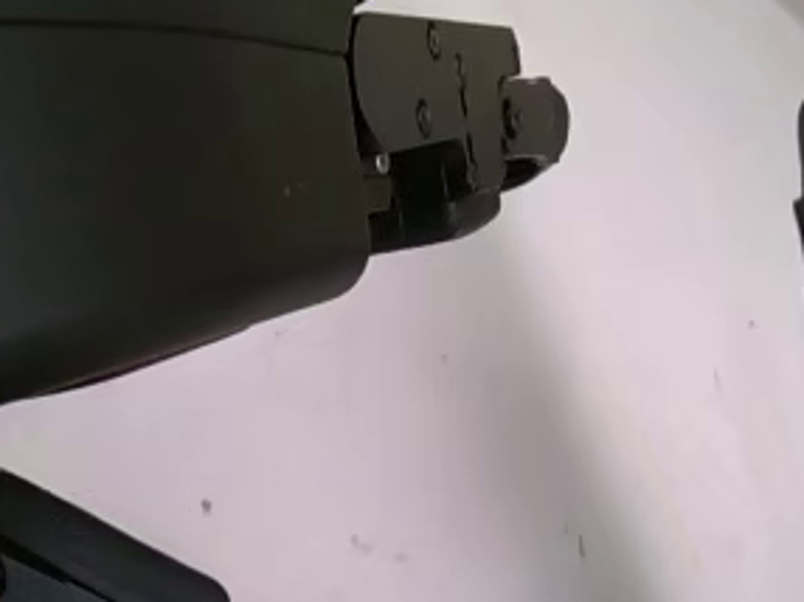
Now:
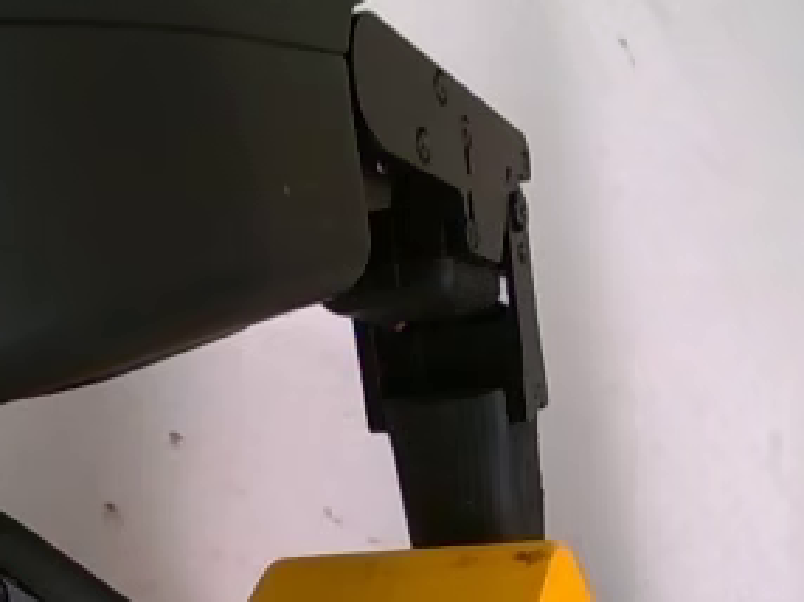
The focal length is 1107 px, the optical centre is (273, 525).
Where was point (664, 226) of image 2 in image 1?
[571, 205]
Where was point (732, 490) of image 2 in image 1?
[691, 433]
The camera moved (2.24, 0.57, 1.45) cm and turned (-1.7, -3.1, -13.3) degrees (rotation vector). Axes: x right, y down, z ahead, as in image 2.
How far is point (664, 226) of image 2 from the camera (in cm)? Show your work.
In image 1: (571, 205)
Lens distortion: small
With the camera's turn undone = (571, 205) rotated by (1.7, 3.1, 13.3) degrees = (710, 250)
Shift in x = 710 − 664 = 46 px
Pixels from centre = 710 − 273 = 437 px
Depth = (focal length × move right − pixels from centre × move ahead) ÷ shift = (1107 × 2.24 − 437 × 1.45) ÷ 46 = (2479.68 − 633.65) ÷ 46 = 1846.03 ÷ 46 = 40.1 cm
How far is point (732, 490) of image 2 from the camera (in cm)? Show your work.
In image 1: (691, 433)
Lens distortion: small
With the camera's turn undone = (691, 433) rotated by (1.7, 3.1, 13.3) degrees = (775, 506)
Shift in x = 775 − 732 = 43 px
Pixels from centre = 775 − 273 = 502 px
Depth = (focal length × move right − pixels from centre × move ahead) ÷ shift = (1107 × 2.24 − 502 × 1.45) ÷ 43 = (2479.68 − 727.9) ÷ 43 = 1751.78 ÷ 43 = 40.7 cm
